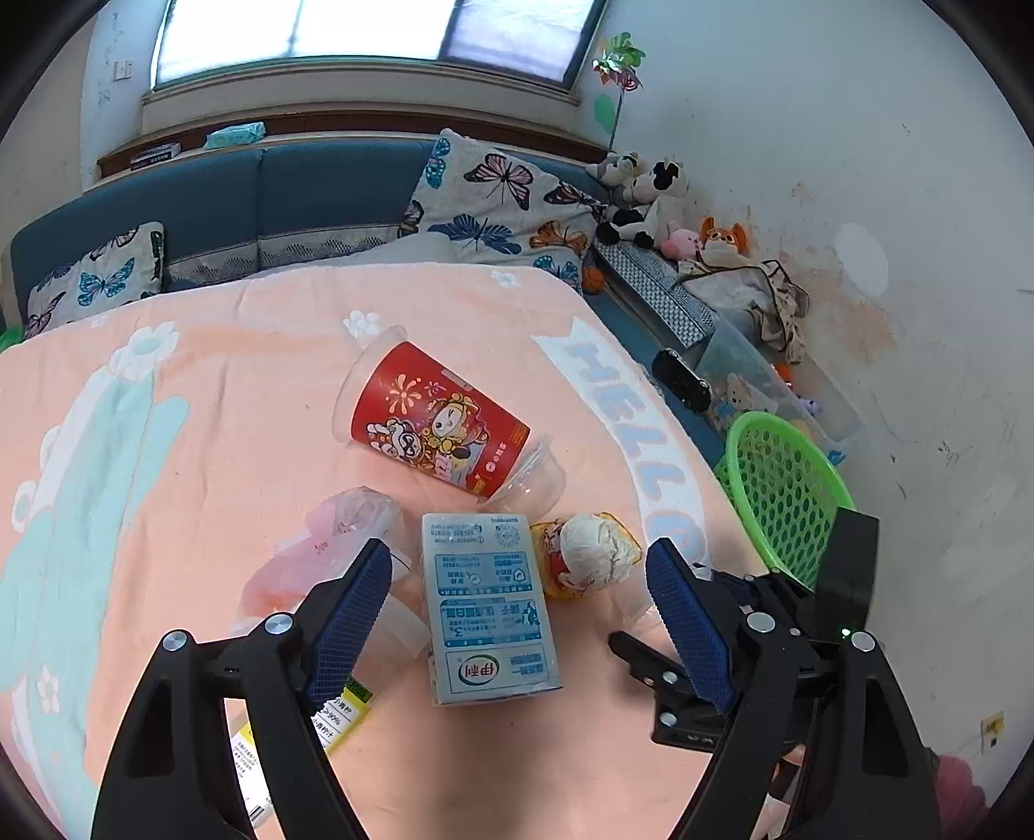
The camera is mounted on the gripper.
(1) How far does the blue-and-white milk carton lie from the point of view of this shot, in mm? Return JSON.
Solution: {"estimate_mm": 193}
(2) What is the longest measurement of the red printed cup, in mm? Return JSON.
Solution: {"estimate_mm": 102}
(3) The red printed cup: how wide, in mm? Return JSON.
Solution: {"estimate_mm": 63}
(4) Work out how far the red printed cup is from the camera's viewpoint. Answer in mm. Return JSON.
Solution: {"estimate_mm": 234}
